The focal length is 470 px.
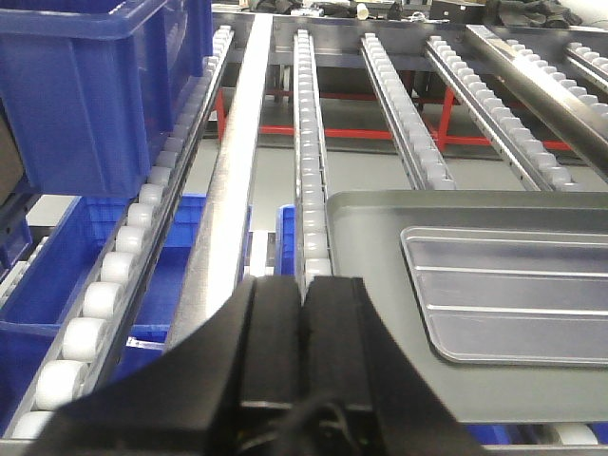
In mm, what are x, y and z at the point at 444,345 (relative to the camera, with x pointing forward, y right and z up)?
(338, 108, -99)

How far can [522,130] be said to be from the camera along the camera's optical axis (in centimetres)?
65.5

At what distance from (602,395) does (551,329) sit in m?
0.056

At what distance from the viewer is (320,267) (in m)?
0.379

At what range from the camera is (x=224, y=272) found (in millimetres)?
329

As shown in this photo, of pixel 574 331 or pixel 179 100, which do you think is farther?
pixel 179 100

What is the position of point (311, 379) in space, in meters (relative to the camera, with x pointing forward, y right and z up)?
(0.081, 0.003, -0.030)

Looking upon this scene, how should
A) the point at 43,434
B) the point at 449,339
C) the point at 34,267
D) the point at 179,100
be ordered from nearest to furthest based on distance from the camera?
the point at 43,434, the point at 449,339, the point at 179,100, the point at 34,267

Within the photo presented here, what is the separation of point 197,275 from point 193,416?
0.286 metres

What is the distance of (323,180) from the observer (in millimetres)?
497

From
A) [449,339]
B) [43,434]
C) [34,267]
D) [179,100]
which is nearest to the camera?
[43,434]

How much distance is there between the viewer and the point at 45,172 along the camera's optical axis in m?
0.424

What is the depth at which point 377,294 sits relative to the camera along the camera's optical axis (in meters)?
0.386

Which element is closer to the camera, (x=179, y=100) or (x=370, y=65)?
(x=179, y=100)

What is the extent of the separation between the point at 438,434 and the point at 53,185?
1.452 feet

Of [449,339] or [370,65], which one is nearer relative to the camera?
[449,339]

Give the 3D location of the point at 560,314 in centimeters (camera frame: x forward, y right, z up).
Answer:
(36.4, 20.6, -8.3)

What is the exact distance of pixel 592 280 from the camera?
40.0 centimetres

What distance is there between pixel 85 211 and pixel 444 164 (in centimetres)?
80.4

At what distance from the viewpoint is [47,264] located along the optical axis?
88.3 cm

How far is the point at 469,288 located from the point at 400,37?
75.2 centimetres

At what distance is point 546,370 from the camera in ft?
1.067

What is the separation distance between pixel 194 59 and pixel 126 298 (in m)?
0.447
